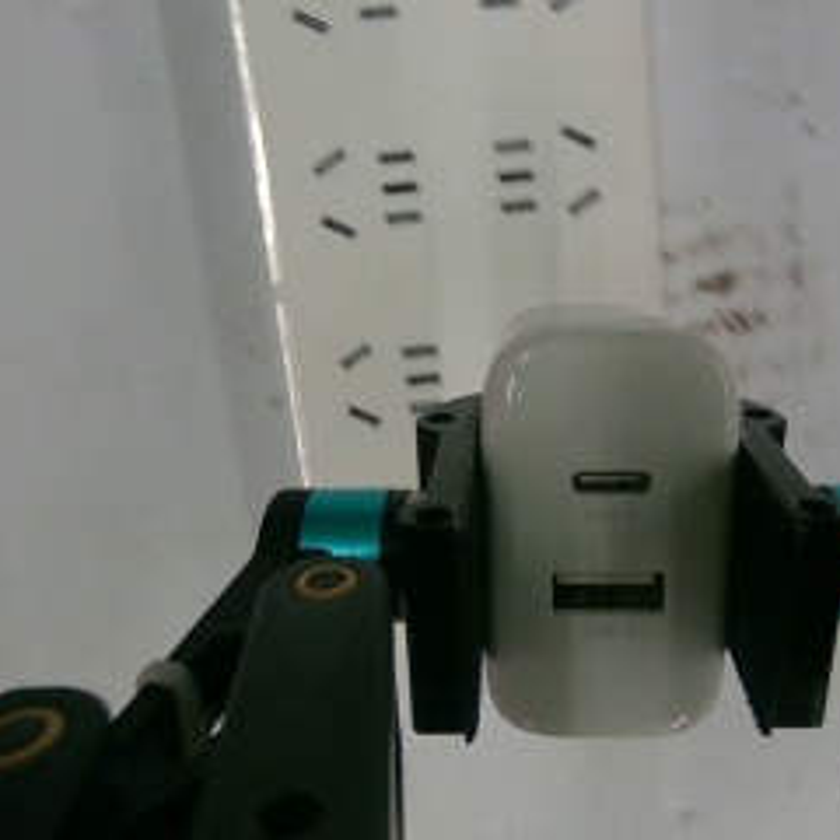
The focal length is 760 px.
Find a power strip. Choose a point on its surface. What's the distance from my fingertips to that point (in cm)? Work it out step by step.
Where the fingertips would meet: at (573, 463), depth: about 11.2 cm
Power strip: at (456, 120), depth: about 16.2 cm
Ahead = object depth - fingertip depth = 16.2 - 11.2 = 5.0 cm
Right of the fingertips: about -2.1 cm
Down from the fingertips: about -7.0 cm
Total distance = sqrt(ahead^2 + right^2 + down^2) = sqrt(5.0^2 + (-2.1)^2 + (-7.0)^2) = 8.9 cm
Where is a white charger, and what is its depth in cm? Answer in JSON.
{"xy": [610, 428], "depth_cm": 8.9}
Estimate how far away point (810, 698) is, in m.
0.083
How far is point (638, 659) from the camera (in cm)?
9.4
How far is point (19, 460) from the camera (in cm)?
20.1
